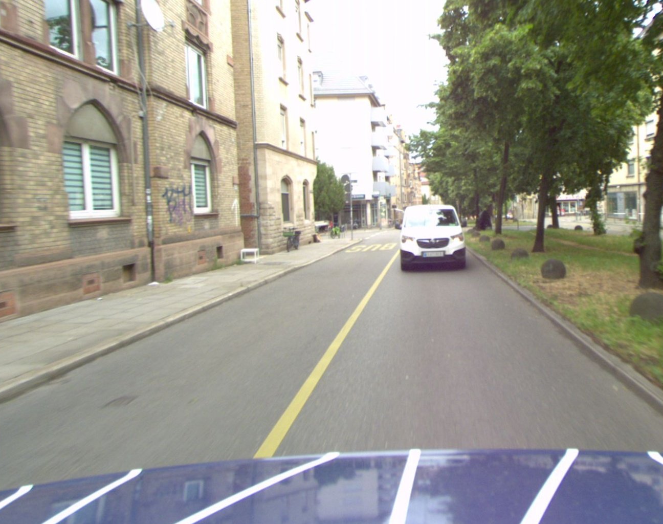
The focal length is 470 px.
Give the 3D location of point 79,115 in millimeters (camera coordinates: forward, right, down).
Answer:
(10302, -4963, -3011)

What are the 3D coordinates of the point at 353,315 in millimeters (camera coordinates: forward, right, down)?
(8023, 449, 876)

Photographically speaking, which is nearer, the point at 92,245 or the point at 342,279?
the point at 92,245

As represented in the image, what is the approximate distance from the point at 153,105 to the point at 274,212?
9203 mm

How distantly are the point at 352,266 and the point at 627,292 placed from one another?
31.2 ft

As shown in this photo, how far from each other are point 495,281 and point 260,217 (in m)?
12.2

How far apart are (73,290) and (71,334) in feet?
7.19

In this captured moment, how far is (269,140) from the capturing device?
20.4 m

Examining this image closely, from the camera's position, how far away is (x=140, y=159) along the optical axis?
1211 cm

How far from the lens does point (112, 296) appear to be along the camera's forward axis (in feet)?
36.5

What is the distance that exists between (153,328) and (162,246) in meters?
4.89

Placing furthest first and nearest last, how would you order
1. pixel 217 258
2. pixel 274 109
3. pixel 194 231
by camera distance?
pixel 274 109 → pixel 217 258 → pixel 194 231

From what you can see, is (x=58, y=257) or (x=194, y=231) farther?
(x=194, y=231)

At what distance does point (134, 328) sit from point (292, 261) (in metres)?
10.4

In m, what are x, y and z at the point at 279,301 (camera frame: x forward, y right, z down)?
(10.33, -0.98, 0.80)

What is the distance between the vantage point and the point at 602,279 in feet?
28.7

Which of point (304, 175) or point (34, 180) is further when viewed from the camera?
point (304, 175)

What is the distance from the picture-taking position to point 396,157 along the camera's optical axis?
76.7 m

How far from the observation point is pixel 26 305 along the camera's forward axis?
901cm

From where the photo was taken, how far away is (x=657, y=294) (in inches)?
250

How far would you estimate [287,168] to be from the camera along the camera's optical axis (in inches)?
900

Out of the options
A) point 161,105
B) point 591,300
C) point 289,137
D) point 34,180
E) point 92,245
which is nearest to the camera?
point 591,300

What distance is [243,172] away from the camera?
20363mm
